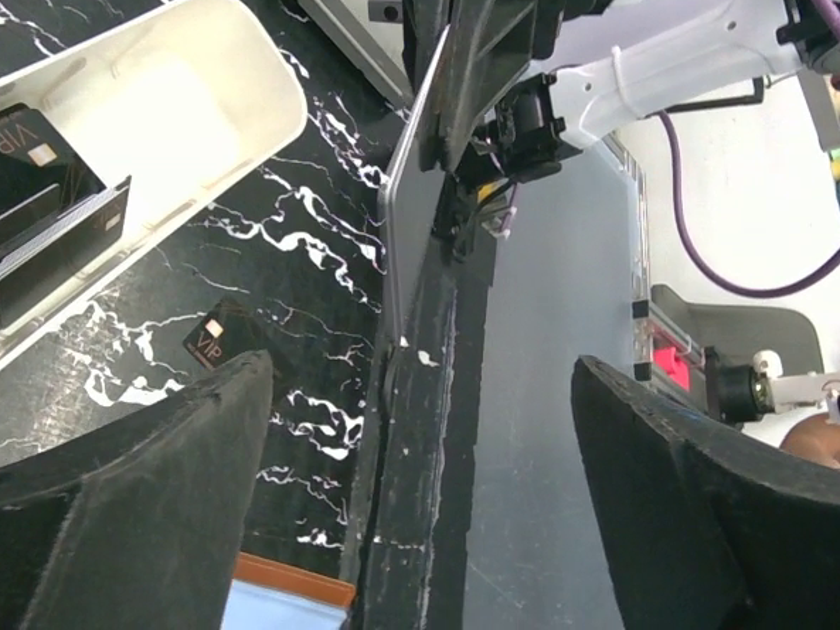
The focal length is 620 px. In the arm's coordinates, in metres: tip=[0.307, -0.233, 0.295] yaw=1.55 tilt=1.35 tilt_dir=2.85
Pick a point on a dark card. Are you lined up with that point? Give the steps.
Dark card: at (227, 336)
Spot straight below the gripper: (15, 444)
Error right in the image ≈ 0.114 m
Error up in the image ≈ 0.083 m
Image right, in the arm's axes = (cos(yaw), sin(yaw)) = (cos(1.55), sin(1.55)) = (0.021, 1.000)
Image up, in the arm's axes = (-sin(yaw), cos(yaw)) = (-1.000, 0.021)
Move = error right × image right + error up × image up = 0.114 × (0.021, 1.000) + 0.083 × (-1.000, 0.021) = (-0.081, 0.116) m
Target = tip + move = (0.307, -0.233) + (-0.081, 0.116) = (0.226, -0.117) m
Length of the move = √((-0.081)² + 0.116²) = 0.141 m
Lined up (within 0.02 m)? 0.141 ≥ 0.02, so no
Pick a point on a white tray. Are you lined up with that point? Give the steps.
White tray: at (173, 98)
Spot straight below the gripper: (15, 444)
Error right in the image ≈ 0.048 m
Error up in the image ≈ 0.242 m
Image right, in the arm's axes = (cos(yaw), sin(yaw)) = (cos(1.55), sin(1.55)) = (0.021, 1.000)
Image up, in the arm's axes = (-sin(yaw), cos(yaw)) = (-1.000, 0.021)
Move = error right × image right + error up × image up = 0.048 × (0.021, 1.000) + 0.242 × (-1.000, 0.021) = (-0.241, 0.053) m
Target = tip + move = (0.307, -0.233) + (-0.241, 0.053) = (0.066, -0.180) m
Length of the move = √((-0.241)² + 0.053²) = 0.247 m
Lined up (within 0.02 m)? 0.247 ≥ 0.02, so no
